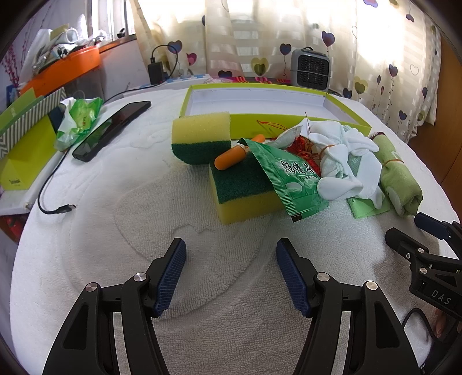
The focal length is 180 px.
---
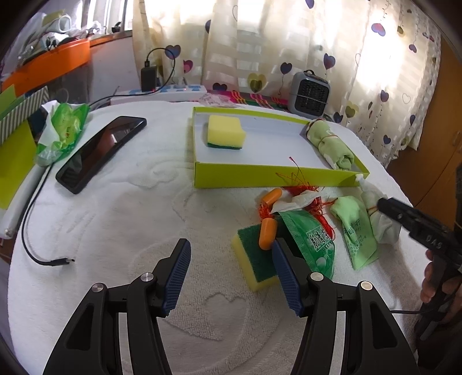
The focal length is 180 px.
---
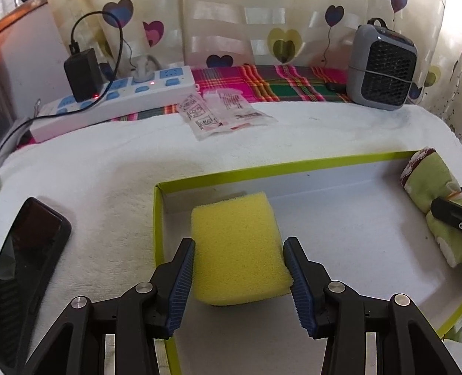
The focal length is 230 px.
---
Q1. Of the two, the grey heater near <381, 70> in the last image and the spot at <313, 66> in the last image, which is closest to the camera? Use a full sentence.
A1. Comparing the grey heater near <381, 70> in the last image and the spot at <313, 66> in the last image, the smaller distance from the camera belongs to the grey heater near <381, 70> in the last image.

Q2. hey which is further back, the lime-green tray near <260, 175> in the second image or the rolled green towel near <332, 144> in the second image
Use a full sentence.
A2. Seen from the camera, of the lime-green tray near <260, 175> in the second image and the rolled green towel near <332, 144> in the second image the further one is the rolled green towel.

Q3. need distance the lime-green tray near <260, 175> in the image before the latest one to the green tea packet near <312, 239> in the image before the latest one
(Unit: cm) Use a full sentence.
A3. As the crow flies, the lime-green tray near <260, 175> in the image before the latest one to the green tea packet near <312, 239> in the image before the latest one is 8.9 cm.

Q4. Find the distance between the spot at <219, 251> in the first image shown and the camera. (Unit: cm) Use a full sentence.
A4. The depth of the spot at <219, 251> in the first image shown is 12.0 cm.

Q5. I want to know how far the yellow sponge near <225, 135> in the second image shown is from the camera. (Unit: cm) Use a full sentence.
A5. Along the camera's viewing axis, the yellow sponge near <225, 135> in the second image shown is 22.2 cm out.

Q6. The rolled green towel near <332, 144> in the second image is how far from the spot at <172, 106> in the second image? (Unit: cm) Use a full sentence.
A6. The straight-line distance between the spot at <172, 106> in the second image and the rolled green towel near <332, 144> in the second image is 32.1 cm.

